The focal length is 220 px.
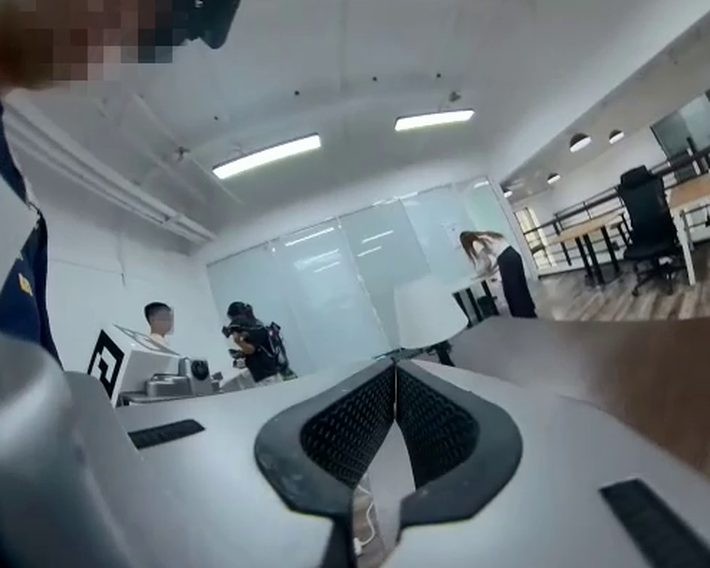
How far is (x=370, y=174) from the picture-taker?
10.451 feet

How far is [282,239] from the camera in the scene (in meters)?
3.100

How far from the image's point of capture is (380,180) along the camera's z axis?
3.195 metres

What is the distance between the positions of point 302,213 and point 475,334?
2.885 meters

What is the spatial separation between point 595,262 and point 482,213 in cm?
204.1

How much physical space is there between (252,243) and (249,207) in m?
0.556

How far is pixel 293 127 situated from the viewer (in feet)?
8.128

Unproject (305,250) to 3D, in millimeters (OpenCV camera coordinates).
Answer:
(-720, -463, 3111)

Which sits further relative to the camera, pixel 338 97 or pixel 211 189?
pixel 211 189

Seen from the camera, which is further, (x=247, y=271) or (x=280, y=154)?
(x=247, y=271)

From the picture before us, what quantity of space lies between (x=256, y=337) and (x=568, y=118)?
4.587 metres

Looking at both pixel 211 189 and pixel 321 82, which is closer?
pixel 321 82

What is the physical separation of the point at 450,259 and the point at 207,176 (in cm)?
386.0

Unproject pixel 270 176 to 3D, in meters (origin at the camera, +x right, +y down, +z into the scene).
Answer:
(-1.350, -1.609, 3.059)

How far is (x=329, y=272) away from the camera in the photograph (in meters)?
3.115

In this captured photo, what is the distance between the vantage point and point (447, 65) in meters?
1.915

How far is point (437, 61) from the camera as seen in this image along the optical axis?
6.073ft

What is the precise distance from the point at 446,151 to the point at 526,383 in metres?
4.094

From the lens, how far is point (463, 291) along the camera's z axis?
287.6cm

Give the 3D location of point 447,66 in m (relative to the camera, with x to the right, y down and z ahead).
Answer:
(1.173, -3.037, 1.941)

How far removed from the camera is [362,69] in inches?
75.25
